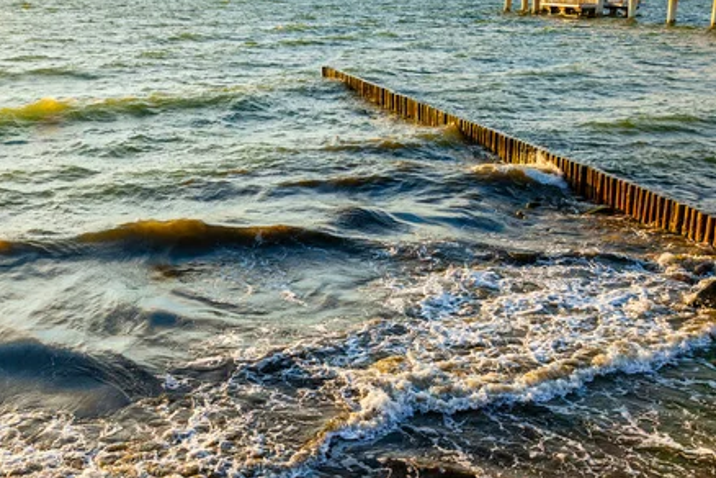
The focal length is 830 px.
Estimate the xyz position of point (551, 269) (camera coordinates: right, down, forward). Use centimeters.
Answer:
(328, 51, 1419)

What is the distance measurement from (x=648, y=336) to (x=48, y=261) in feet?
32.7

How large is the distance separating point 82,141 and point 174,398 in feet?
55.8

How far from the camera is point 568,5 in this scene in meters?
77.5

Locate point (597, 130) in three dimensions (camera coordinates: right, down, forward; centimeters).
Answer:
(737, -334, 2588)

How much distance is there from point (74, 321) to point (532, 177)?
11.6 metres

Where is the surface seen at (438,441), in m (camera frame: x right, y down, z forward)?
(0.87, 2.17, 8.94)

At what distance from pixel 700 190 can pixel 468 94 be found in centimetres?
1565

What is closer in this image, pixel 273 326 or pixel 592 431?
pixel 592 431

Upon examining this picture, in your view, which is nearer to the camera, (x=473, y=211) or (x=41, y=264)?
(x=41, y=264)

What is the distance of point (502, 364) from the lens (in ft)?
34.8

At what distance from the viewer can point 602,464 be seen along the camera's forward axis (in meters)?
8.53

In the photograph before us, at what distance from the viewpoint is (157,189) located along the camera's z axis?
1943cm

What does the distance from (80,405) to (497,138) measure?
51.4ft

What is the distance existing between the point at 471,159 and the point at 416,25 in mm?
55149

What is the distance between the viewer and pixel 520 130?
85.2 feet

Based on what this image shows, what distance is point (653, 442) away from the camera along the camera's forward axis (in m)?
8.90

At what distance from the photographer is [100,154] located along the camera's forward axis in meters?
23.2

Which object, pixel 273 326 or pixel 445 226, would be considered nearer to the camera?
pixel 273 326

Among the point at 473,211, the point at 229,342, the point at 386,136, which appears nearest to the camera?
the point at 229,342

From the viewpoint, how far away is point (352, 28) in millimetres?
70621

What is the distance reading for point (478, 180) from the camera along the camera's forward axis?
20.0 m

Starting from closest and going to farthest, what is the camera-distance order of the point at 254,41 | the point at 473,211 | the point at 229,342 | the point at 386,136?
the point at 229,342 → the point at 473,211 → the point at 386,136 → the point at 254,41
